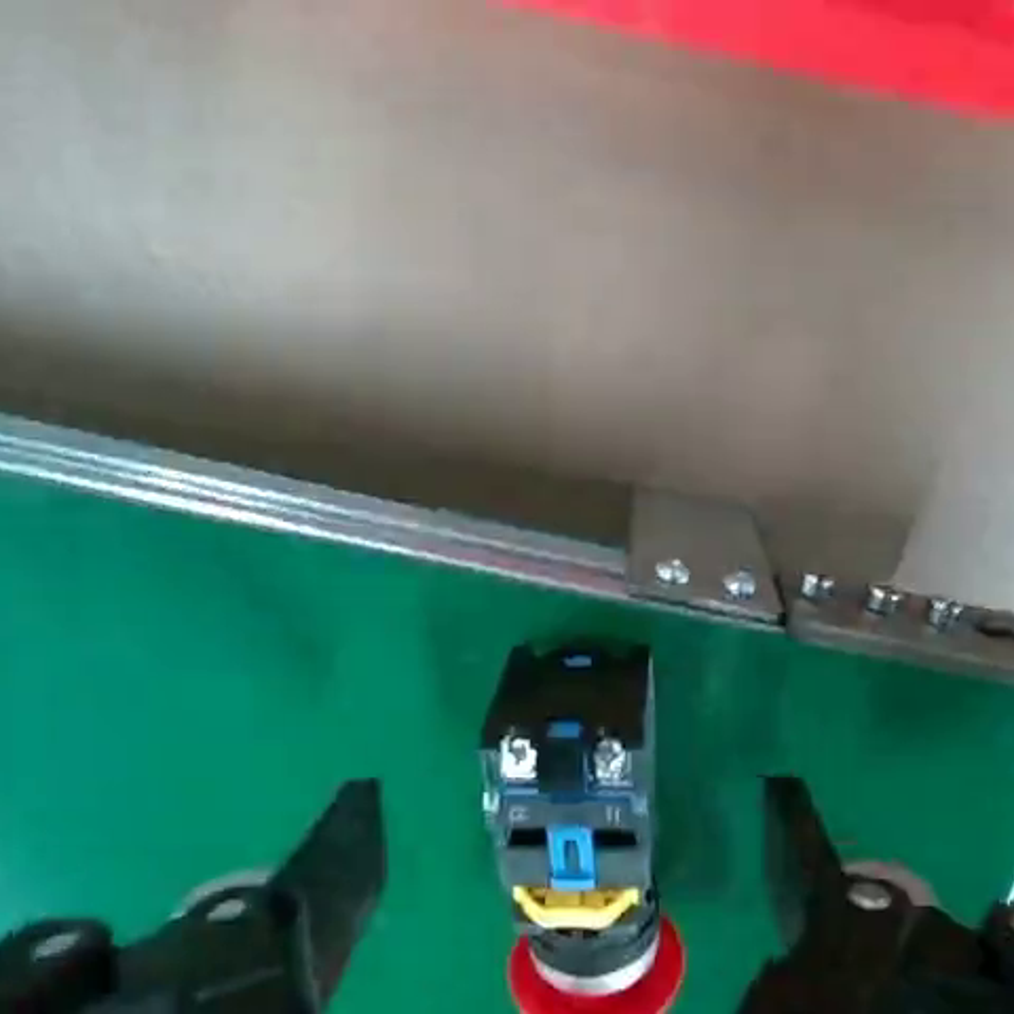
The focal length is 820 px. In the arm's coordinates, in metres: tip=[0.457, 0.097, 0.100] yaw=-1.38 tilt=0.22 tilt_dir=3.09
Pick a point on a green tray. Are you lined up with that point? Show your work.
Green tray: at (172, 677)
Where the gripper would land: (579, 797)
Gap right in the picture ~ -0.098 m
Gap up in the picture ~ 0.007 m
Picture right, in the arm's axes = (cos(yaw), sin(yaw)) = (cos(-1.38), sin(-1.38)) = (0.190, -0.982)
Picture up, in the arm's axes = (-sin(yaw), cos(yaw)) = (0.982, 0.190)
Move = gap right * picture right + gap up * picture up = -0.098 * (0.190, -0.982) + 0.007 * (0.982, 0.190) = (-0.012, 0.098) m
Target = tip + move = (0.457, 0.097) + (-0.012, 0.098) = (0.445, 0.195) m
Length of the move = sqrt((-0.012)**2 + 0.098**2) = 0.099 m
Lined up (within 0.02 m)? 0.099 >= 0.02, so no
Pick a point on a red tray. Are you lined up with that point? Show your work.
Red tray: at (998, 58)
Where the gripper would land: (579, 797)
Gap right in the picture ~ 0.083 m
Gap up in the picture ~ 0.135 m
Picture right, in the arm's axes = (cos(yaw), sin(yaw)) = (cos(-1.38), sin(-1.38)) = (0.190, -0.982)
Picture up, in the arm's axes = (-sin(yaw), cos(yaw)) = (0.982, 0.190)
Move = gap right * picture right + gap up * picture up = 0.083 * (0.190, -0.982) + 0.135 * (0.982, 0.190) = (0.148, -0.056) m
Target = tip + move = (0.457, 0.097) + (0.148, -0.056) = (0.605, 0.041) m
Length of the move = sqrt(0.148**2 + (-0.056)**2) = 0.158 m
Lined up (within 0.02 m)? 0.158 >= 0.02, so no
